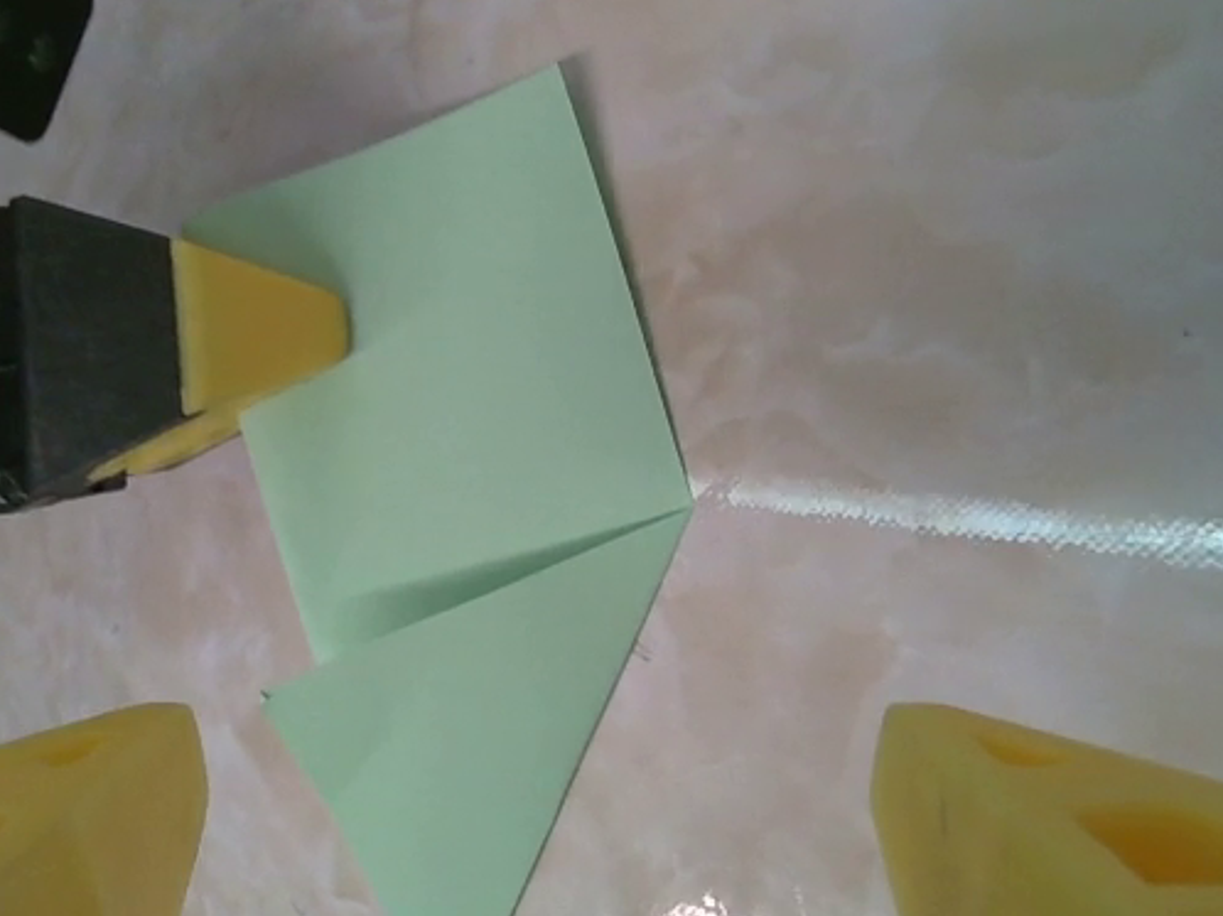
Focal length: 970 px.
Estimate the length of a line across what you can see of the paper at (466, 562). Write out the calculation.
Real span ≈ 17.6 cm
Edges: (348, 160), (546, 834)
Apparent span = √((546 - 348)² + (834 - 160)²) = 702 px
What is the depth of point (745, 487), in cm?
17.2
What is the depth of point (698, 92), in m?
0.19
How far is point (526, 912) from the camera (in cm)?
19.6
